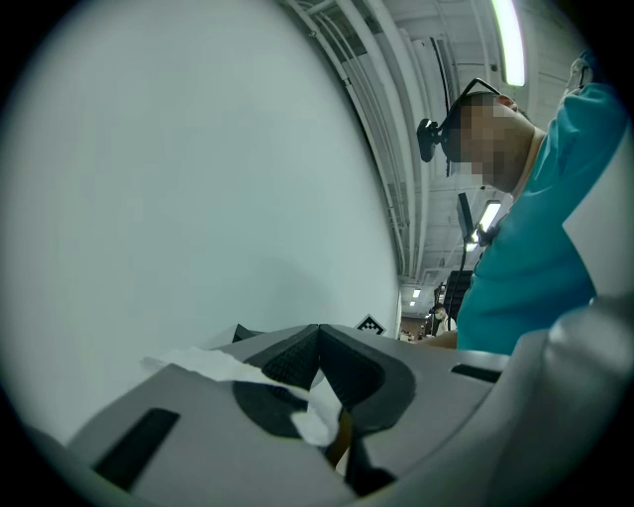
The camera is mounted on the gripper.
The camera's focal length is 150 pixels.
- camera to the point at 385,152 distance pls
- It's about 118.1 cm away.
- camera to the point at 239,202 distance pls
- It's about 26.1 cm away.
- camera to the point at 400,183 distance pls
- It's about 143.3 cm away.
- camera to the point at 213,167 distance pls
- It's about 21.1 cm away.
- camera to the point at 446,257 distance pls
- It's about 282.0 cm away.
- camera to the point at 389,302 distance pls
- It's about 225.6 cm away.
